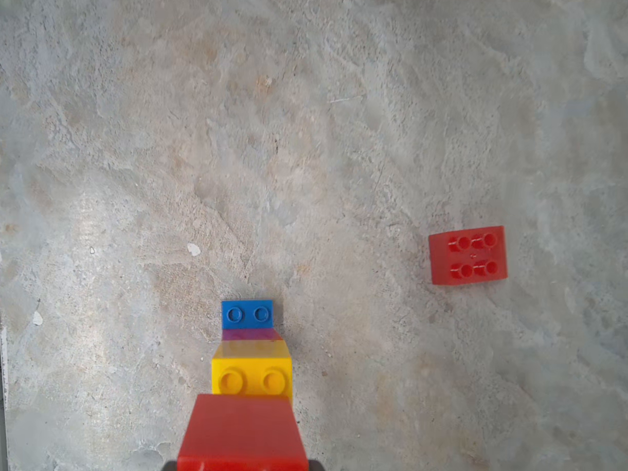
I'd like the distance from the camera to the surface at <175, 435>.
20.6 centimeters
What distance is the loose red brick at <467, 254> from the camera at?
24.7 centimeters
Check which of the surface at <559, 439> and the yellow brick at <251, 377> is farther from the camera.
the surface at <559, 439>
Are the camera and the surface at <453, 251> separated by more than 60 centimeters?
no
Please report the distance between the lens and the surface at <17, 328>.
18.8 centimeters
